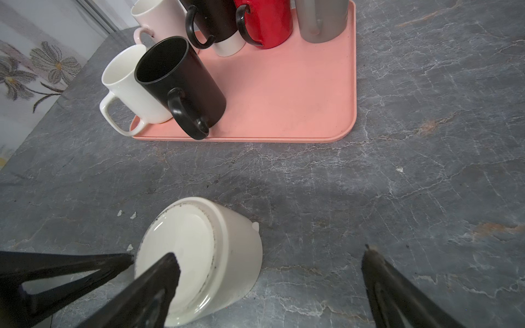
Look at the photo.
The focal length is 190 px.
Question: Horizontally in the camera view, the space between the white mug at (212,238) and the grey mug at (321,15) lies on which side of the white mug at (212,238), right or left?
Answer: right

Question: If the white mug at (212,238) is tapped gently on its right side as the camera sees it, so it shifts a bit, are the grey mug at (321,15) and the white mug at (212,238) further apart or closer together afterwards?
Answer: further apart

Question: Which of the white mug at (212,238) or the black mug at (172,74) has the larger y coordinate if y increases downward in the image?
Answer: the white mug

Question: Rotate this image 180 degrees: would the grey mug at (321,15) then appear higher than the white mug at (212,238)?
Answer: no

Question: Starting from the middle of the photo, should the arm slide right or left to touch the black mug at (172,74)?
Answer: left

